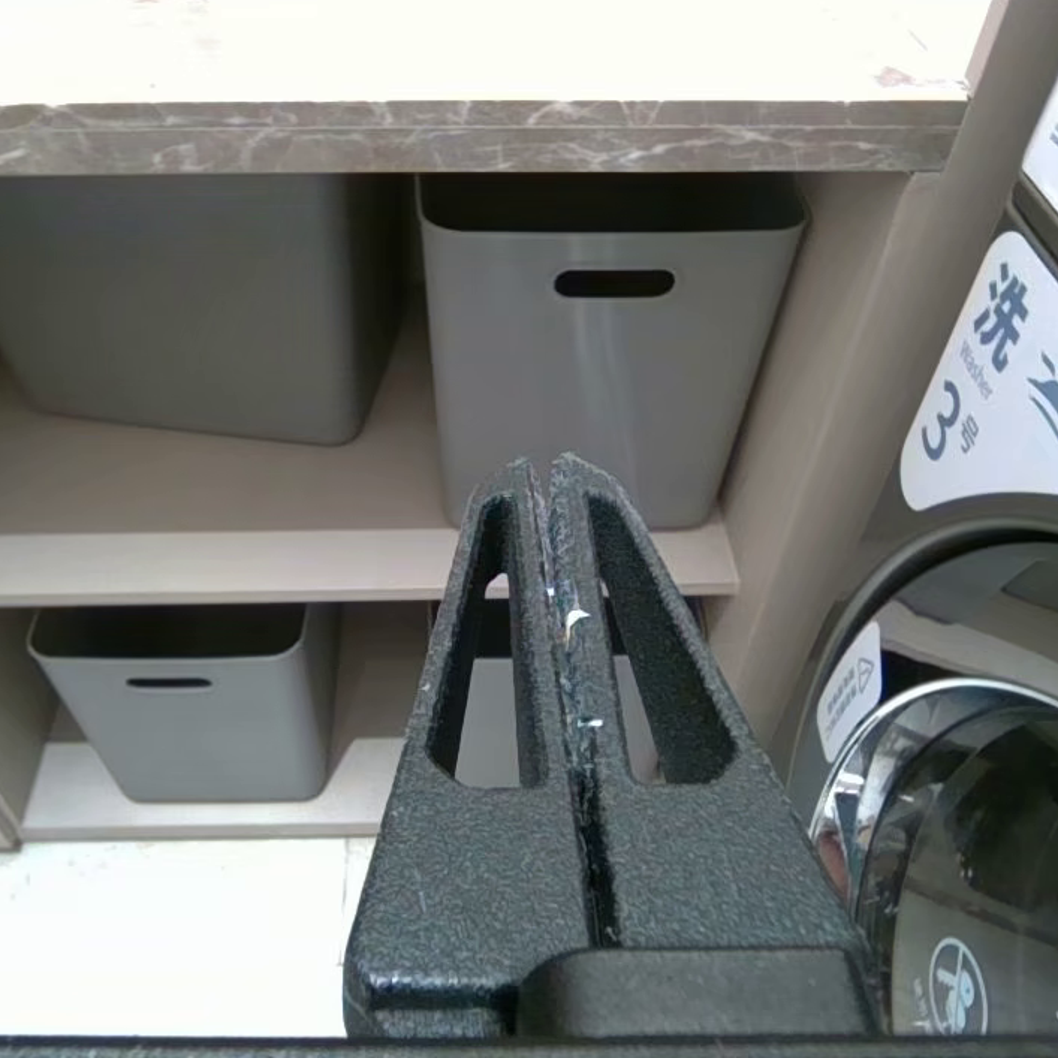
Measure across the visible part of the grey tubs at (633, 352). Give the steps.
Real size ~ 23.9 cm
Opposite edges: (431, 352), (763, 352)
Size in the image = 763 - 431 = 332 px
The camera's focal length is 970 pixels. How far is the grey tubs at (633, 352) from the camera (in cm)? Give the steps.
Depth = focal length * real size / size in the image = 970 * 23.9 / 332 = 69.8 cm
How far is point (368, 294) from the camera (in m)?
0.86
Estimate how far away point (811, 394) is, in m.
0.64
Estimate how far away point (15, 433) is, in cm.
93.3
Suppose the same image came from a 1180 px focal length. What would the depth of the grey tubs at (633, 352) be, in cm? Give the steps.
Depth = focal length * real size / size in the image = 1180 * 23.9 / 332 = 84.9 cm
